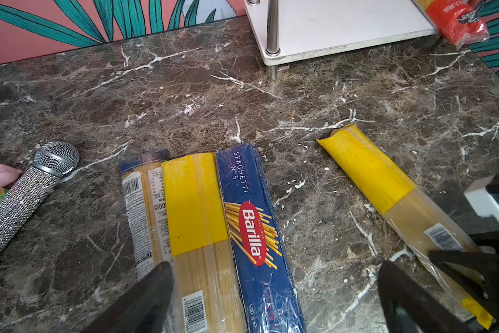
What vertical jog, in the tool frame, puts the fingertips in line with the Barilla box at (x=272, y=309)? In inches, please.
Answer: Down: 7.4 inches
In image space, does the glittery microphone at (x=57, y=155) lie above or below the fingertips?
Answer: Above
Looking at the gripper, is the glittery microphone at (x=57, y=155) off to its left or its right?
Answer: Left
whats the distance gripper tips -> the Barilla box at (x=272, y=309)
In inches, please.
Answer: 8.2 inches
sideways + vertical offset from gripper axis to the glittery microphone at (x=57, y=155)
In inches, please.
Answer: Left: 13.1 inches, down: 2.4 inches
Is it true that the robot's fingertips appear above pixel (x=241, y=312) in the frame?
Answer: Yes
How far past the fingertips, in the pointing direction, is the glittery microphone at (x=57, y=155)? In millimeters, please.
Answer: 230 millimeters
